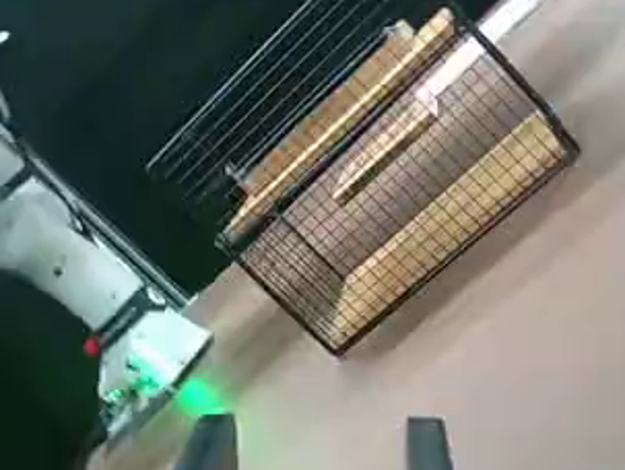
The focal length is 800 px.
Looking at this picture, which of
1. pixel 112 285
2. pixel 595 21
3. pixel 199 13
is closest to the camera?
pixel 595 21

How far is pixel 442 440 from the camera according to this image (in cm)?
13.7

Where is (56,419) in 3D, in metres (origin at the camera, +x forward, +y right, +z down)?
(1.284, -0.392, 0.282)

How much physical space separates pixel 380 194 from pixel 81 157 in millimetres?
1128

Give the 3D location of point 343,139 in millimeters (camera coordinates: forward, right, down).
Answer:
(696, 28, -85)

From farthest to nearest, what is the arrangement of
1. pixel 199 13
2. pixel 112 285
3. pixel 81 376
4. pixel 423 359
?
pixel 199 13
pixel 81 376
pixel 112 285
pixel 423 359

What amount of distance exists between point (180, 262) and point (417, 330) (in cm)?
133.0

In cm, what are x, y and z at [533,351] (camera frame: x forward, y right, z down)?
(47.5, 13.2, 6.9)

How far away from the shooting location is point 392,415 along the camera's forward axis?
571 mm

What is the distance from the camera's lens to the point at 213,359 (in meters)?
1.233

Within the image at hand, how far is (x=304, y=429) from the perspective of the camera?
68.8 cm

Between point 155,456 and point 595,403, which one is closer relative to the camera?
point 595,403

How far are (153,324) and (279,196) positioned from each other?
1.992 ft

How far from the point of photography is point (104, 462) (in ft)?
4.091

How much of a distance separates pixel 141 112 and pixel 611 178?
1420mm

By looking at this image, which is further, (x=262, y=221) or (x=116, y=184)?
(x=116, y=184)

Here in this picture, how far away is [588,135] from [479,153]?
141 mm

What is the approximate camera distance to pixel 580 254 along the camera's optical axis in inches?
20.45

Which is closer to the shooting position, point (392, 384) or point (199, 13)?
point (392, 384)

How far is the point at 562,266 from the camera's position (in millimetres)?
529

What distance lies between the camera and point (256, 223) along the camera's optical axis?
2.469ft

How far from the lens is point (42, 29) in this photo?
178.0 cm

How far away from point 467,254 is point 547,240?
12.3 centimetres
